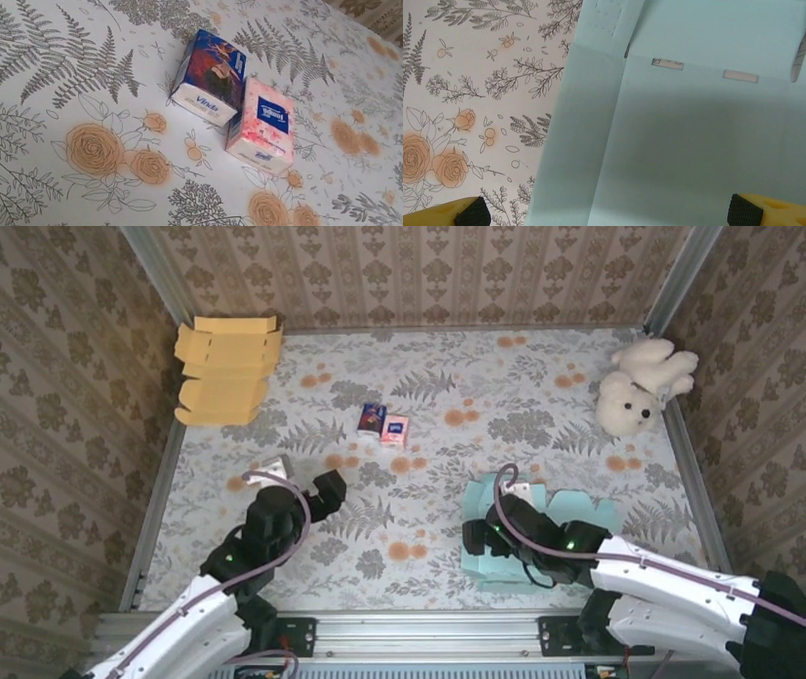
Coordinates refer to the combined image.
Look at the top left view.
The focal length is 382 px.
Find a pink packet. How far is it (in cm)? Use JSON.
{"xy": [264, 124], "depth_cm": 31.2}
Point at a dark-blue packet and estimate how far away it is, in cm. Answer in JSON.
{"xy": [209, 78], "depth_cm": 30.6}
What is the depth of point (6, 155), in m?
0.223
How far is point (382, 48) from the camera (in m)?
0.612
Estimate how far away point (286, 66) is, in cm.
43.1
